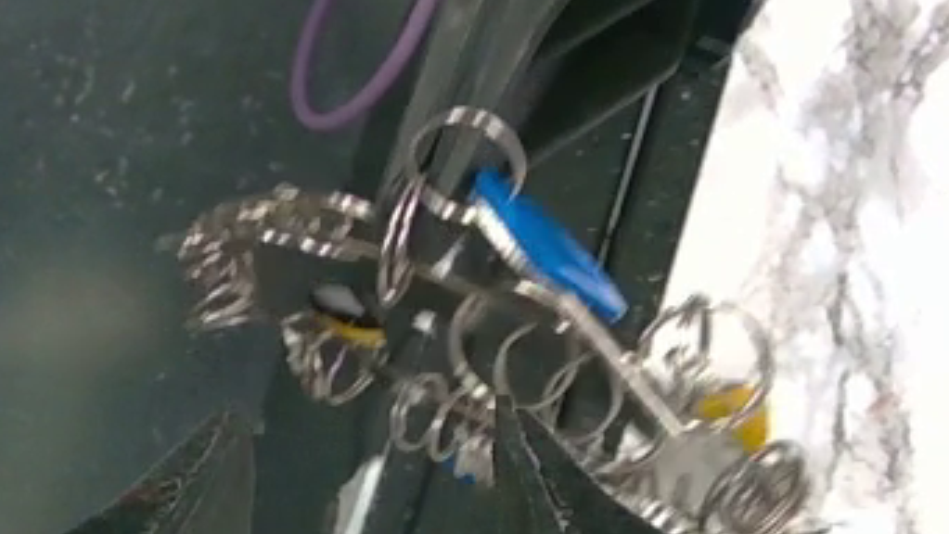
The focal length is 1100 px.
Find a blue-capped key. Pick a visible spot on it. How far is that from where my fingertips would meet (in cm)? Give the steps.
Where the fingertips would meet: at (371, 434), depth ≈ 14.9 cm
Blue-capped key: at (535, 243), depth ≈ 17.8 cm
Forward = object depth − fingertip depth = 17.8 − 14.9 = 2.9 cm
Right of the fingertips ≈ 2.5 cm
Down from the fingertips ≈ -2.7 cm
Total distance = √(forward² + right² + down²) = √(2.9² + 2.5² + (-2.7)²) = 4.7 cm
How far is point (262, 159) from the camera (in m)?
0.529
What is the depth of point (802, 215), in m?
0.452
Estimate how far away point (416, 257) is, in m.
0.184
